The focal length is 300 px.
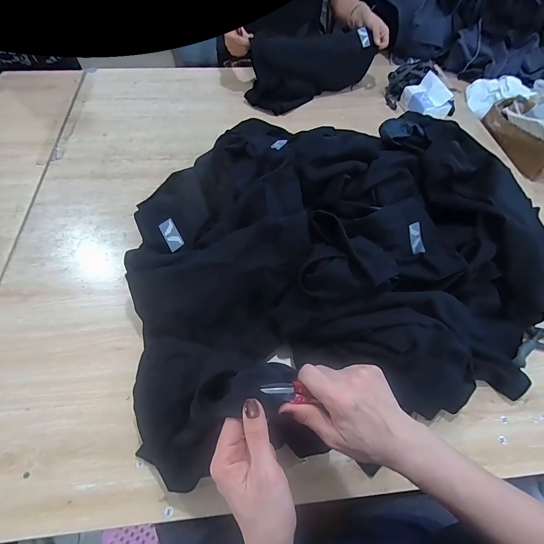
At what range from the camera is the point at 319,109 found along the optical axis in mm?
912

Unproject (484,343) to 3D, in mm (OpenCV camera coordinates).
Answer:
(360, 122, 515)

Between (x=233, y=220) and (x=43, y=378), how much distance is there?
1.307 feet

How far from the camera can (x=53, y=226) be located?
645 mm

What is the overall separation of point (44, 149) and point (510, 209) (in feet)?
3.28

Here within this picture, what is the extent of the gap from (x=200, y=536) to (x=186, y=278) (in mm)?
351

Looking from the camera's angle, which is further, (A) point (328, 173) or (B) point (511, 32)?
(B) point (511, 32)

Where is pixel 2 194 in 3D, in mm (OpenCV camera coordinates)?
(-604, -174, 683)

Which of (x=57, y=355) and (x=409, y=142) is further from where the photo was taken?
(x=409, y=142)

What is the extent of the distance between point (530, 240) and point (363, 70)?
71.2cm

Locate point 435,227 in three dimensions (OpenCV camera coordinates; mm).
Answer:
(281, -77, 522)

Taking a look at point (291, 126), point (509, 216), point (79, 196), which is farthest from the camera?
point (291, 126)

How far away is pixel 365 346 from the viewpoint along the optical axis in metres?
0.46

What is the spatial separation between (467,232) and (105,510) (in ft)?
2.18

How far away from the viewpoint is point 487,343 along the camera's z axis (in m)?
0.52

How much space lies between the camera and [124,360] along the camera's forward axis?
1.684ft

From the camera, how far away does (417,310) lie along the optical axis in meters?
0.47

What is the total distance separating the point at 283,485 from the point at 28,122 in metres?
1.03

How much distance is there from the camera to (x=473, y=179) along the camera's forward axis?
0.53 meters

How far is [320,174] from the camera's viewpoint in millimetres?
495

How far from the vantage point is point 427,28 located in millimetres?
1012

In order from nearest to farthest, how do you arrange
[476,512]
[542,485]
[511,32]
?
1. [476,512]
2. [542,485]
3. [511,32]
